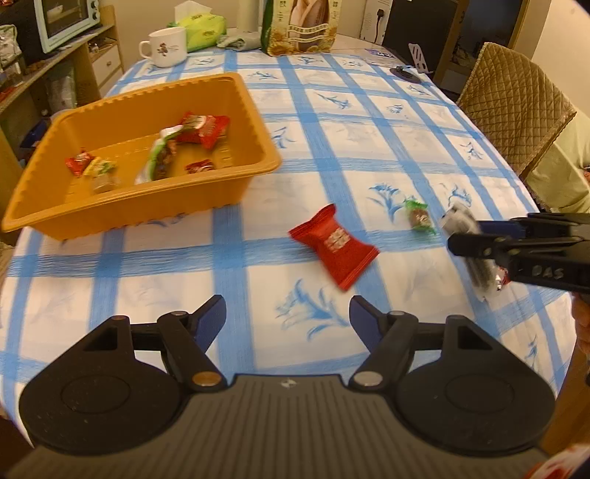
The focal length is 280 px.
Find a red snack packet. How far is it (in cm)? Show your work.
Pixel: (345, 257)
Opposite edges: (311, 219), (362, 272)
Span in the image = √((362 - 311)² + (272 - 219)²) = 74 px
Physical span ≈ 6.3 cm
Distance from the camera = focal length · physical span / span in the image = 280 · 6.3 / 74 = 23.8 cm
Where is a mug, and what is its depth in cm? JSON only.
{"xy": [166, 42], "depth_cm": 43.9}
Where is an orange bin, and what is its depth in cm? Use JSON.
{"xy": [120, 128], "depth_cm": 30.9}
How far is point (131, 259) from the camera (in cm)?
22.4
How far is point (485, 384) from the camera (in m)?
0.047
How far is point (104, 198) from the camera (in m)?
0.180
